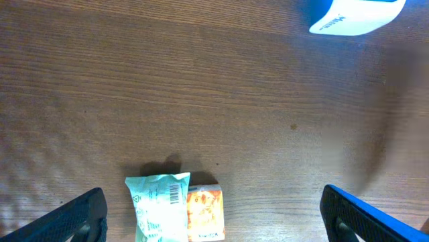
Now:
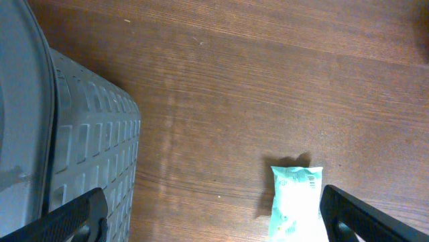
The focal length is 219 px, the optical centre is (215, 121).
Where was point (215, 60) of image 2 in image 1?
[27, 43]
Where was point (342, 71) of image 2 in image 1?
[209, 47]
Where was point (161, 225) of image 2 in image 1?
out of view
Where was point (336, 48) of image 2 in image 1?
[198, 17]
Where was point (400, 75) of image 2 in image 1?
[280, 48]
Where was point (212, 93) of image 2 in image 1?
[32, 91]
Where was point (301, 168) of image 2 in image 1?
[165, 175]
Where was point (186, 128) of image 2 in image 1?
[4, 141]
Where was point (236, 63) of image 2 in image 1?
[60, 47]
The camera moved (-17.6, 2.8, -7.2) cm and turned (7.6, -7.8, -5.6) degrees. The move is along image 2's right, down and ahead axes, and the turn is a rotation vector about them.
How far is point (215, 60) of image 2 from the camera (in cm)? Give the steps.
Same point in image 1: (27, 43)
Lens distortion: small
Corrected for the turn = (27, 43) rotated by (-7.6, 7.8, 5.6) degrees = (85, 66)
Parallax in x = 85 - 215 = -130 px
Pixels from centre = 85 - 215 = -130 px
Depth = (focal length * move right - pixels from centre * move ahead) / parallax = (219 * (-17.6) - (-130) * (-7.2)) / (-130) = (-3854.4 - 936) / (-130) = -4790.4 / (-130) = 36.8 cm
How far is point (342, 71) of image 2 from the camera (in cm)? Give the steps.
Same point in image 1: (209, 47)
Lens distortion: small
Corrected for the turn = (209, 47) rotated by (-7.6, 7.8, 5.6) degrees = (244, 79)
Parallax in x = 244 - 342 = -98 px
Pixels from centre = 244 - 215 = 29 px
Depth = (focal length * move right - pixels from centre * move ahead) / parallax = (219 * (-17.6) - 29 * (-7.2)) / (-98) = (-3854.4 - (-208.8)) / (-98) = -3645.6 / (-98) = 37.2 cm
